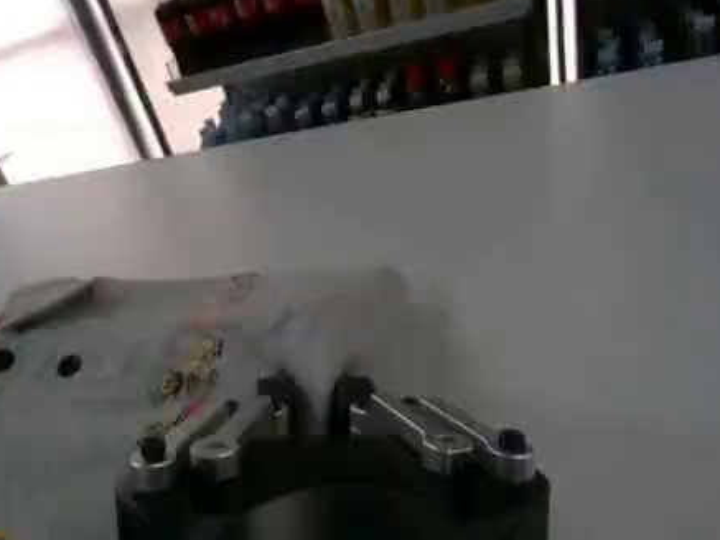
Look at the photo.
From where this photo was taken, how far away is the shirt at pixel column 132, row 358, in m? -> 0.302 metres, roughly.
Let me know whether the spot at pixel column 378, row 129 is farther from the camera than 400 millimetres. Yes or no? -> Yes
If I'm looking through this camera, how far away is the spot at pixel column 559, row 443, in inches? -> The spot at pixel column 559, row 443 sits about 8.7 inches away.
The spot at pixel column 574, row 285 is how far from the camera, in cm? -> 29.0 centimetres or so.
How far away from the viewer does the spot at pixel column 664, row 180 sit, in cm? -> It's 35.1 centimetres away.
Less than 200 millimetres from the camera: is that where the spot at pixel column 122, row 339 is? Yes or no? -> No
